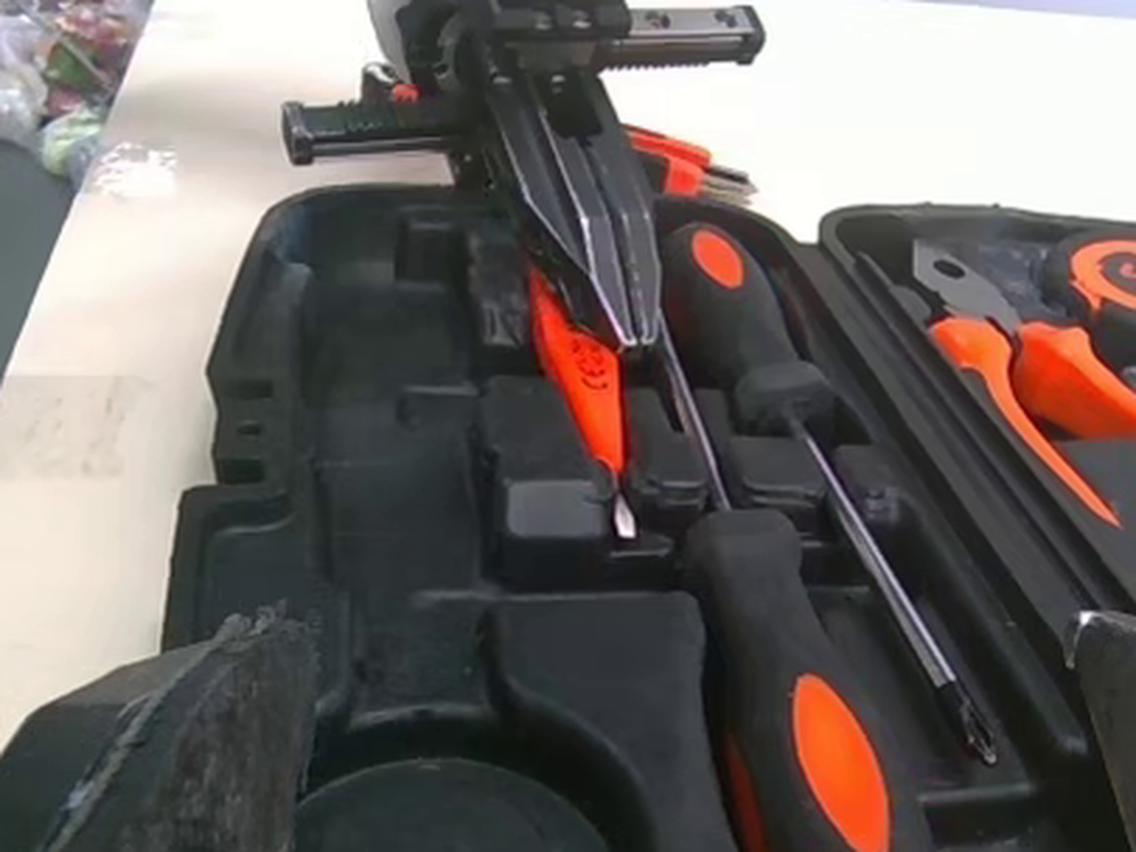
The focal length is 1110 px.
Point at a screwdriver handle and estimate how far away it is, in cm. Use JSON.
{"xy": [834, 839], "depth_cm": 15.2}
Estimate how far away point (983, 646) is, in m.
0.20
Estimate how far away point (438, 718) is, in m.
0.17
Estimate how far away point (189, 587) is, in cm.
17.5
